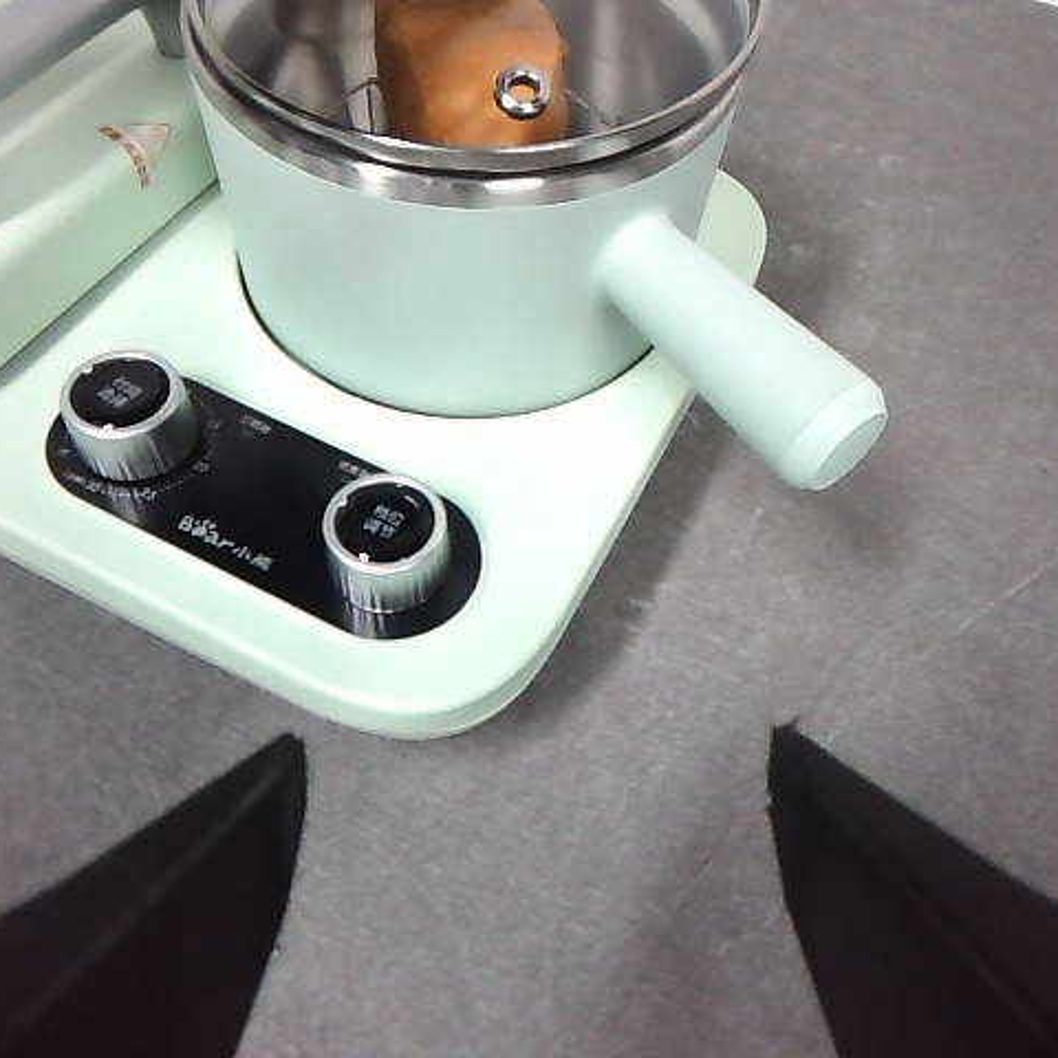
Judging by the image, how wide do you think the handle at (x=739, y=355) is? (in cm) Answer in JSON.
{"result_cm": 2.9}
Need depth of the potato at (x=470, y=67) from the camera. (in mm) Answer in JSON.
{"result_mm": 283}
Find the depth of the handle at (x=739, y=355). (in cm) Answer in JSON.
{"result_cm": 24.7}
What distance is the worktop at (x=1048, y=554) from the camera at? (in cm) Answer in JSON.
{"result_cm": 36.5}
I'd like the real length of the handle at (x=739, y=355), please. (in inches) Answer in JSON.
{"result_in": 3.4}
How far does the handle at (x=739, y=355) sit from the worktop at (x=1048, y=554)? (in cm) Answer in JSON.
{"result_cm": 18.8}
